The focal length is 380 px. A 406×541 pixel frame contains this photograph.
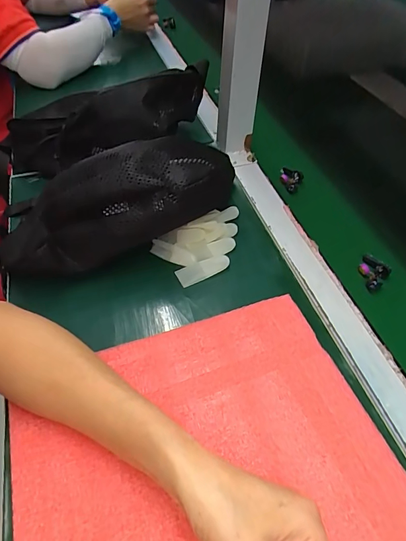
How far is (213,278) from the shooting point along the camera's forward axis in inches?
15.87

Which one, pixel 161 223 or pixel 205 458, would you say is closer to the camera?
pixel 205 458

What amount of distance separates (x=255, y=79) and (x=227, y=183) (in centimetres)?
16.2

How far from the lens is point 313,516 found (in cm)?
21.0

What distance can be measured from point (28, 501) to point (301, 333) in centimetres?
25.1

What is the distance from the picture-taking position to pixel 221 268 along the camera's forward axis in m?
0.41

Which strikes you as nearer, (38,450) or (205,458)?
(205,458)

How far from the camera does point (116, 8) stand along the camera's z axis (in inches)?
27.77

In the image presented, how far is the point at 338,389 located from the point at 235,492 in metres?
0.14

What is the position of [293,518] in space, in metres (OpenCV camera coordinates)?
(0.050, 0.137, 0.209)

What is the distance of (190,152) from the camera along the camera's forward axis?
39.2 centimetres

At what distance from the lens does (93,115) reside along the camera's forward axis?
18.16 inches

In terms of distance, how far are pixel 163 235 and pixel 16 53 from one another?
0.50 meters

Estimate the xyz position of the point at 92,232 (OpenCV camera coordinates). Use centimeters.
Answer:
(-11.0, -3.8, 37.5)

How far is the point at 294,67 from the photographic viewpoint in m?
0.68

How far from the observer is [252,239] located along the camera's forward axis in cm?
43.7

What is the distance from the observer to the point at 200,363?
1.085 feet

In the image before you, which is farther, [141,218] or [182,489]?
[141,218]

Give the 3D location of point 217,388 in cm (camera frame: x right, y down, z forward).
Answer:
(1.2, 9.9, 31.6)

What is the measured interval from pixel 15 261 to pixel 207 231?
8.02 inches

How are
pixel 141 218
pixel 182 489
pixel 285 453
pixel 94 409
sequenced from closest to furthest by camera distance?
pixel 182 489
pixel 94 409
pixel 285 453
pixel 141 218

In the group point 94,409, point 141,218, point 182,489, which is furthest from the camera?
point 141,218

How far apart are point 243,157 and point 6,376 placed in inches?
16.17
